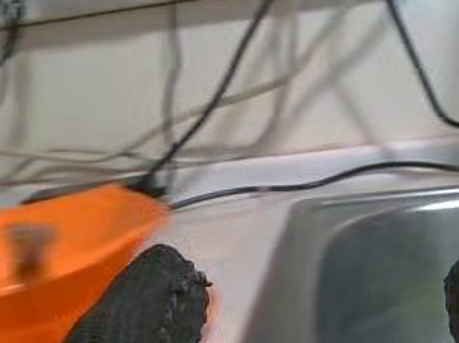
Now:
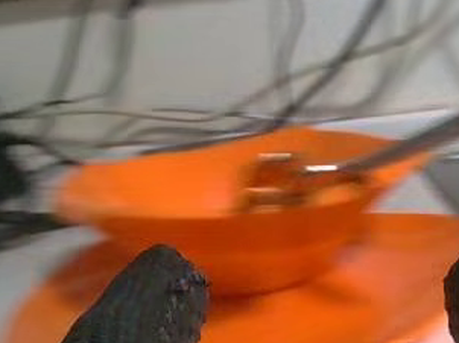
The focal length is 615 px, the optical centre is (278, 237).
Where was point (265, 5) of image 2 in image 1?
[150, 48]
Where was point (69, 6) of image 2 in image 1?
out of view
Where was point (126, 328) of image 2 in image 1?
on the gripper
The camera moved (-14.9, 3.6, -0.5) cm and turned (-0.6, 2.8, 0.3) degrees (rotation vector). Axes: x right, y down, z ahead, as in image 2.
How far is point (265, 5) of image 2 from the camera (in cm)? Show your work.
In image 1: (150, 48)
Lens distortion: small
Without the rotation = (150, 48) rotated by (0.6, -2.8, -0.3) degrees = (117, 39)
Shift in x = 117 - 265 = -148 px
Pixels from centre = 117 - 278 = -161 px
Depth = (focal length · move right - pixels from centre · move ahead) / shift = (615 · (-14.9) - (-161) · (-0.5)) / (-148) = (-9163.5 - 80.5) / (-148) = -9244 / (-148) = 62.5 cm
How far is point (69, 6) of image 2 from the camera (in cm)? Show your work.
In image 1: out of view, so can't triangulate
Depth by eye ≈ 63.9 cm
